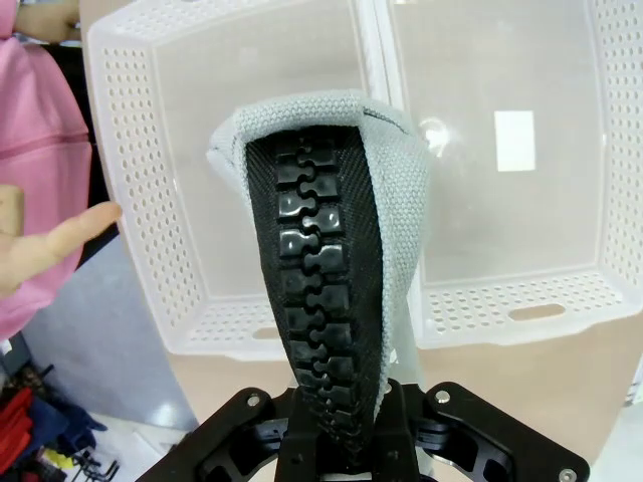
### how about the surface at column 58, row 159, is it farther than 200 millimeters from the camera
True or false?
True.

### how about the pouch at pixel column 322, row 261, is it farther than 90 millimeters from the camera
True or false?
False.

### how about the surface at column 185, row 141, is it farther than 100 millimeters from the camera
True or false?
True.

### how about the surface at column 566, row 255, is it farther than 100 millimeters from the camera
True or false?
True.

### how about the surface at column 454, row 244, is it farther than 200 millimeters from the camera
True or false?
True.

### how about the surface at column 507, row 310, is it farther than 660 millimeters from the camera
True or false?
False.

